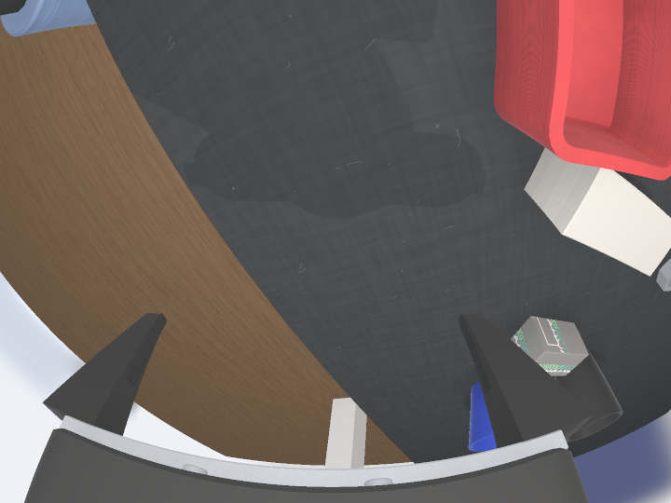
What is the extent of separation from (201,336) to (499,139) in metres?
2.084

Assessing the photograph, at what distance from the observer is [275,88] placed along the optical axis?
6.01 inches

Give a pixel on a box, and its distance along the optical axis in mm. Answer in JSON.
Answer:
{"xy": [552, 344], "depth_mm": 218}

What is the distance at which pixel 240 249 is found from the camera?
0.746 feet

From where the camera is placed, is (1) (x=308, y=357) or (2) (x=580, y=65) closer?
(2) (x=580, y=65)

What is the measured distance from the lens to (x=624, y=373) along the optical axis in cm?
32.1

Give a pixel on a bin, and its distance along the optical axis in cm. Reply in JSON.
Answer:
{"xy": [594, 80], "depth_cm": 11.5}

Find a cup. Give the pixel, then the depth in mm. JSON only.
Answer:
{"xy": [591, 396], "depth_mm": 219}

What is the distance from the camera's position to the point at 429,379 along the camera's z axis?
0.322 metres

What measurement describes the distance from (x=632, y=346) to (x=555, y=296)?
0.259 m

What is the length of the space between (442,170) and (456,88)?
0.052 metres

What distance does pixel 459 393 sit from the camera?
34.3 cm

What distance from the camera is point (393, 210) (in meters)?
0.195

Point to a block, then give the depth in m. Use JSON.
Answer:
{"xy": [601, 211], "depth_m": 0.116}

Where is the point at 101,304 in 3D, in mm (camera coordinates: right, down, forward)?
(-1845, 414, 1846)

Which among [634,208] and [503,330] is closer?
[634,208]

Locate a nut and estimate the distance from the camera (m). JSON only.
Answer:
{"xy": [664, 276], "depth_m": 0.182}

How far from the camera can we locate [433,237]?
204 mm

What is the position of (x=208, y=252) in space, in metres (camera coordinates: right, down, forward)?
(-0.621, 0.007, 1.382)

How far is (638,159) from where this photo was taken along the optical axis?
90 millimetres

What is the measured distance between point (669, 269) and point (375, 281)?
0.332 meters

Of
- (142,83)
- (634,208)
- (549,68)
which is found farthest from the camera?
(142,83)
